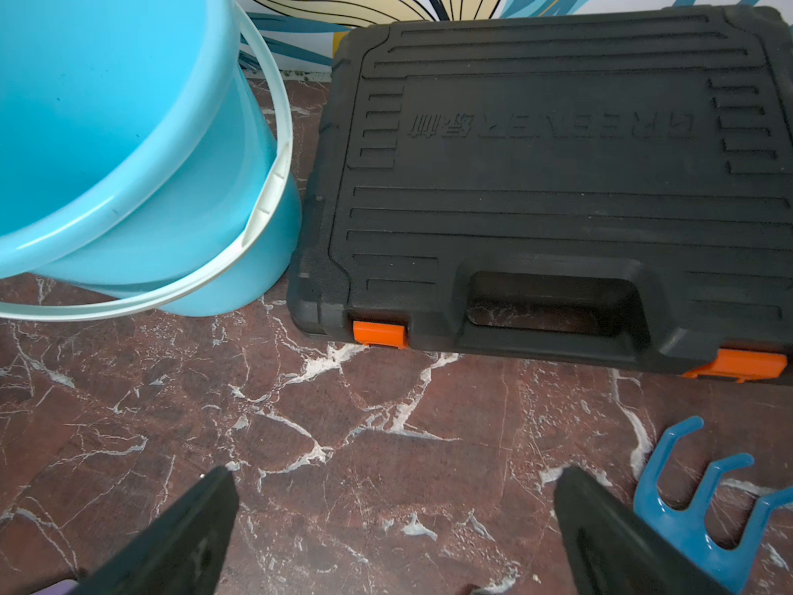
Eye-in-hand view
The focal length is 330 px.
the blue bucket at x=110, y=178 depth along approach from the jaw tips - 9 centimetres
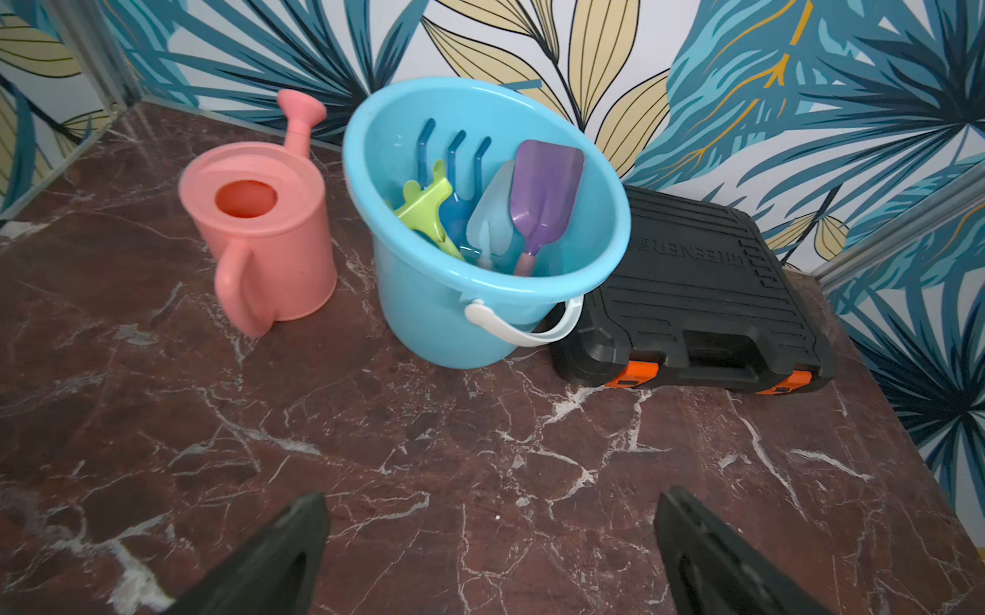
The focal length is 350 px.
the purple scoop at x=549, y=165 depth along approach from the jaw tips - 29 centimetres
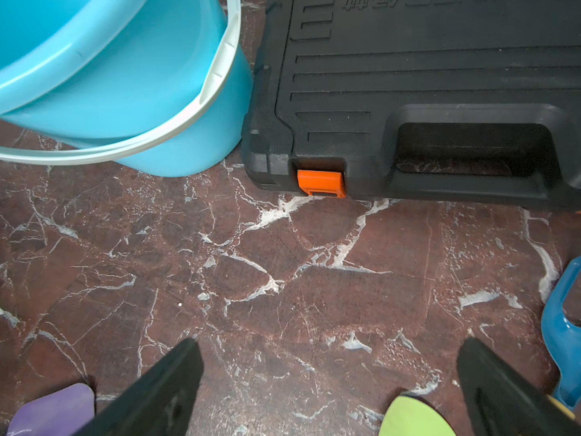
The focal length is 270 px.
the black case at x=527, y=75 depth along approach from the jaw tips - 15 centimetres
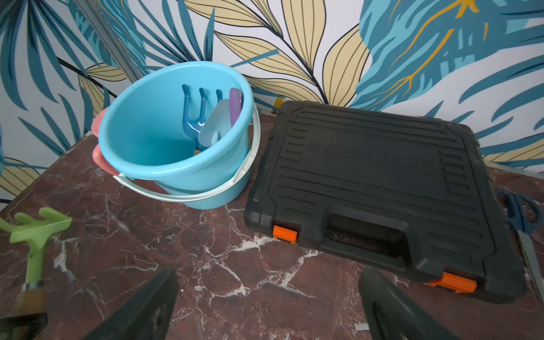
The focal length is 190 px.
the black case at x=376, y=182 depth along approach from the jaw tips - 20 centimetres
